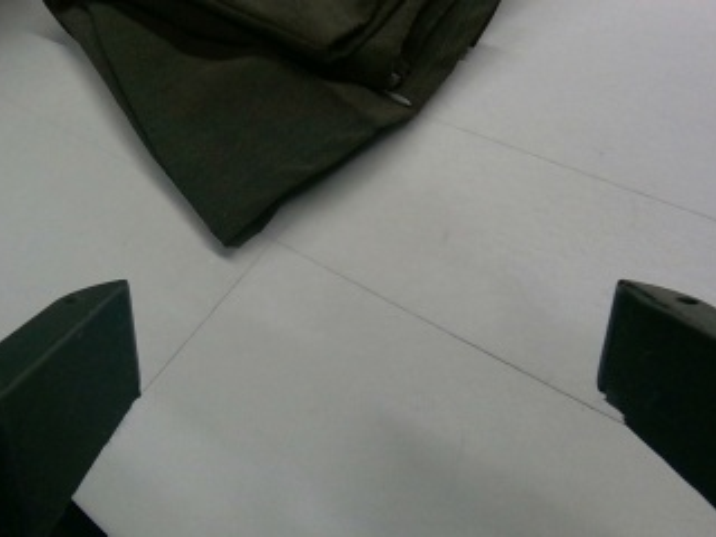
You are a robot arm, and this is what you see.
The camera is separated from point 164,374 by 16.1 cm.
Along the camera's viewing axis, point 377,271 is 18.1 cm out.
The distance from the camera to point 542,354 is 16.3 cm.
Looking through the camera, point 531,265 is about 18.2 cm away.
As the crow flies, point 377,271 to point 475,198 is 5.3 cm.
